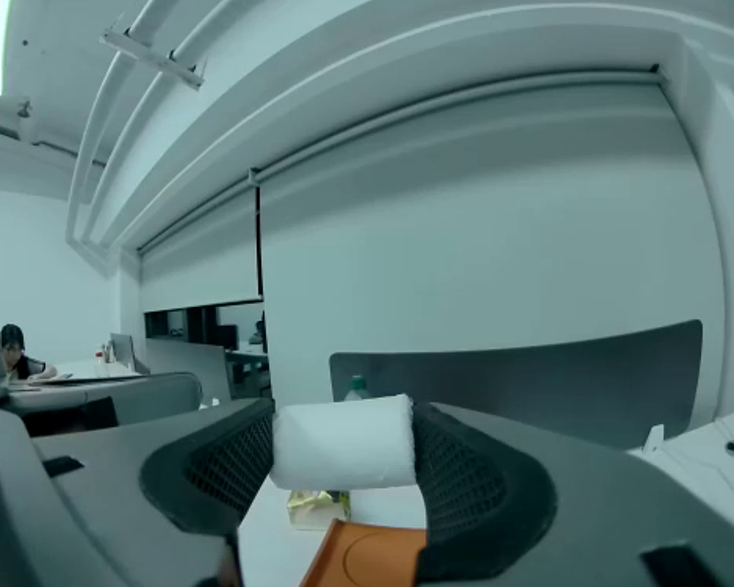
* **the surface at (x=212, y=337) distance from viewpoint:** 156 cm
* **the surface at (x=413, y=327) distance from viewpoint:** 76 cm
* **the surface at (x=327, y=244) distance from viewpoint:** 89 cm
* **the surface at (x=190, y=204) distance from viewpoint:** 123 cm
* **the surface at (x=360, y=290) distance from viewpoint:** 83 cm
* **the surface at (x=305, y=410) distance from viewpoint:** 9 cm
